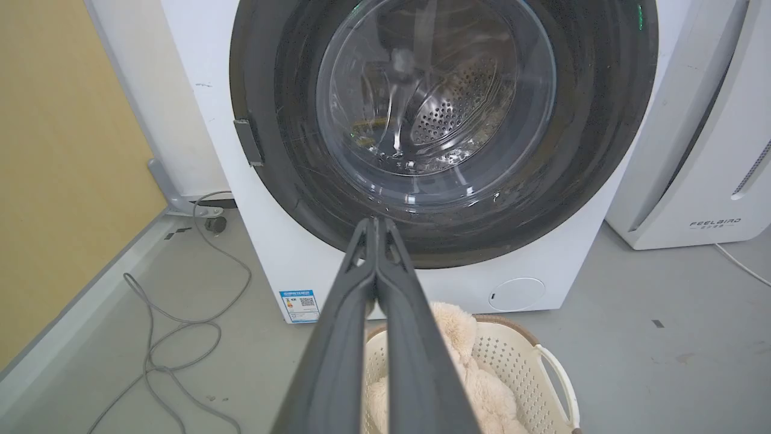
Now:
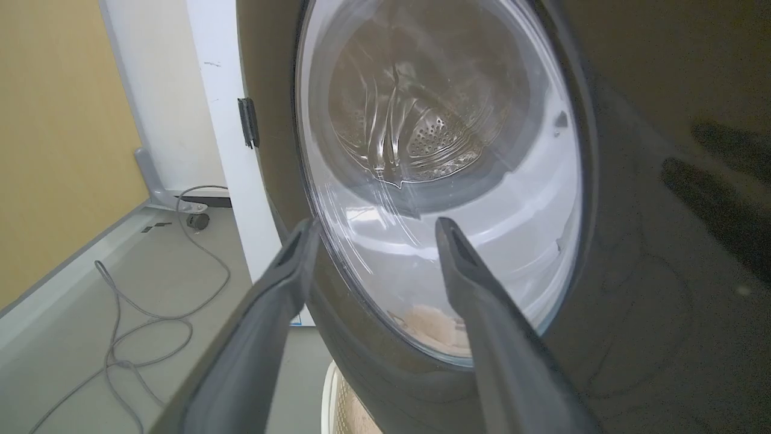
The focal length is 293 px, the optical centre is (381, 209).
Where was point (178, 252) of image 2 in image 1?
[200, 257]
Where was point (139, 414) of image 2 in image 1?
[180, 415]
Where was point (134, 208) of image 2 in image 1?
[154, 218]
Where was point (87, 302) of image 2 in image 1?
[121, 312]
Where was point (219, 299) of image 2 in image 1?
[243, 301]
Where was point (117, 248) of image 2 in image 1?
[143, 257]
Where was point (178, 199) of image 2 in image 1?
[195, 204]
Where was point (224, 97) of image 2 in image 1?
[220, 117]
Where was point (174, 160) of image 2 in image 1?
[186, 167]
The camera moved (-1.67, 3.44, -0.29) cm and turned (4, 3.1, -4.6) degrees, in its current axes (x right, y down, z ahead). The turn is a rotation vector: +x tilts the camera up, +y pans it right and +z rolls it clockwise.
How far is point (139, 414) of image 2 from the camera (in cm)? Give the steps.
In image 1: (180, 415)
Lens distortion: too large to triangulate
Depth: about 50.0 cm
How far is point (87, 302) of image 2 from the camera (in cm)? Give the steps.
In image 1: (121, 312)
Lens distortion: too large to triangulate
Depth: about 71.2 cm
